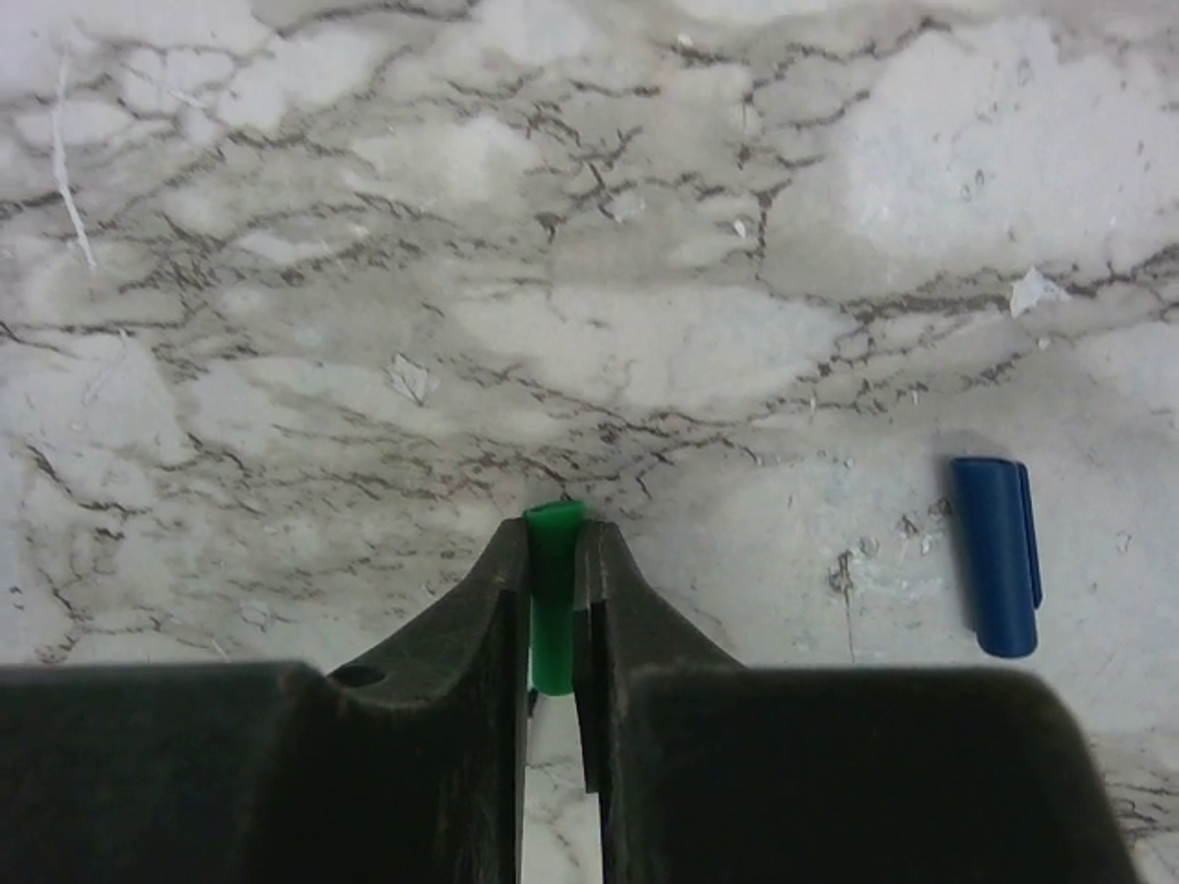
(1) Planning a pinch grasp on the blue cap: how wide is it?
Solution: 1.4cm
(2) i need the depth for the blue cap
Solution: 13.6cm
